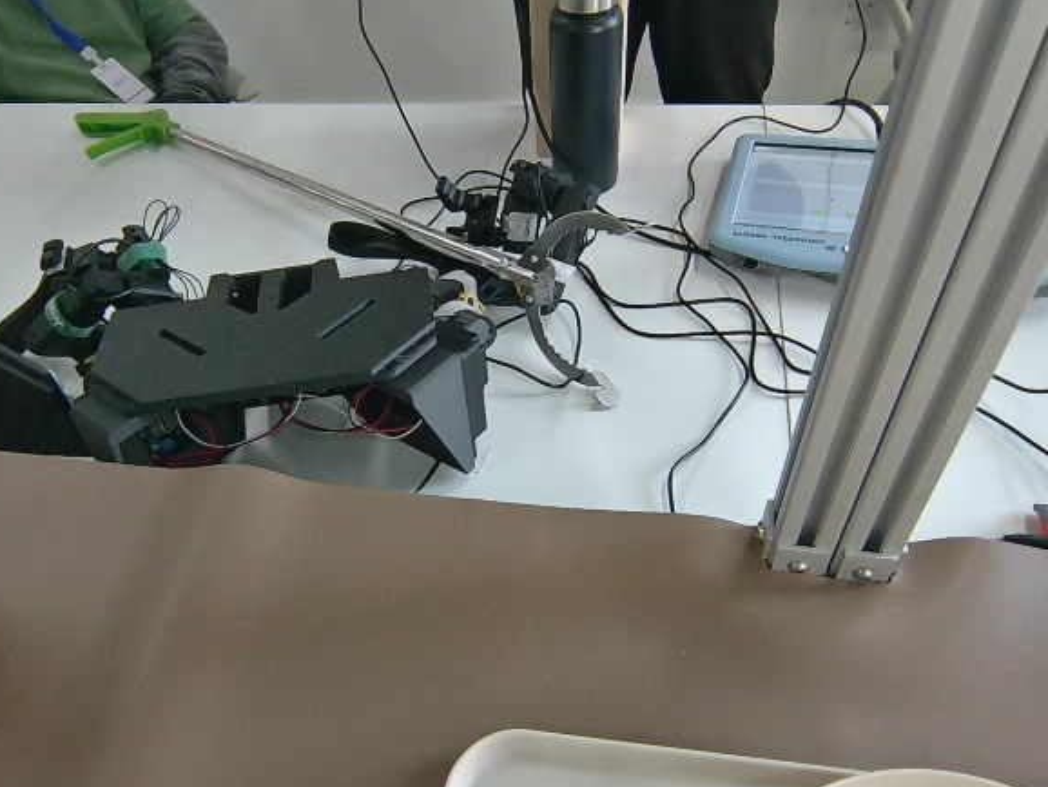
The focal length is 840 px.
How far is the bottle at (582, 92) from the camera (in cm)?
84.0
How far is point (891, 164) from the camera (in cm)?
28.8
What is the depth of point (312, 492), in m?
0.52
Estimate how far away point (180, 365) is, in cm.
57.8
